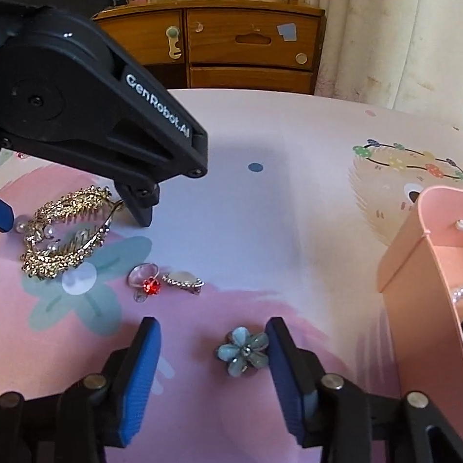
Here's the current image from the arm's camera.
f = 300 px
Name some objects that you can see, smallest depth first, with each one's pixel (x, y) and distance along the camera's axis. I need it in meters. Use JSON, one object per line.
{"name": "blue flower ring", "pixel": [242, 349], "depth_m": 0.115}
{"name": "silver ring", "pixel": [185, 280], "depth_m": 0.136}
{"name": "silver ring", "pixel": [141, 273], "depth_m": 0.148}
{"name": "gold hair clip", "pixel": [44, 257], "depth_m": 0.151}

